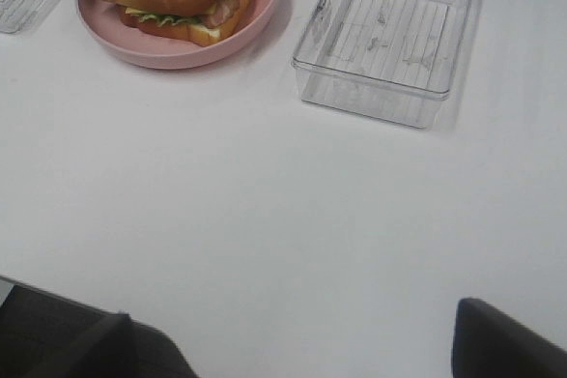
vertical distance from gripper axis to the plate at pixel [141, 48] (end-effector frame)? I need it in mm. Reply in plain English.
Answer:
In the end effector's frame, the plate at pixel [141, 48]'s up/down displacement from the approach line is 54 mm up.
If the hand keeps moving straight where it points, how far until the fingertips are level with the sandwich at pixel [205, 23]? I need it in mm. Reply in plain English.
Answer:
The remaining forward travel before the fingers are even with the sandwich at pixel [205, 23] is 397 mm.
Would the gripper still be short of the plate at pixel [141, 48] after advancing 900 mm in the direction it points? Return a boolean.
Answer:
False
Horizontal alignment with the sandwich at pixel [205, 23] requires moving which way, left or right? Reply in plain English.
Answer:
Aligning the TCP with the sandwich at pixel [205, 23] requires a shift to the left.
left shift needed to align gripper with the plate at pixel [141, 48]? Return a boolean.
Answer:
True
